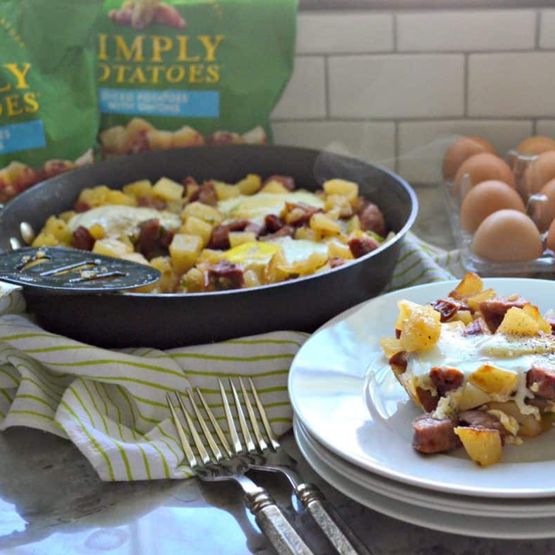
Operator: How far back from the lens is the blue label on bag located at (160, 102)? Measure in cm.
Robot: about 102.6 cm
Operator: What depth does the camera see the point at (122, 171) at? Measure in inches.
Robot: about 38.6 in
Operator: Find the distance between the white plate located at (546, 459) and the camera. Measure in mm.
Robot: about 674 mm
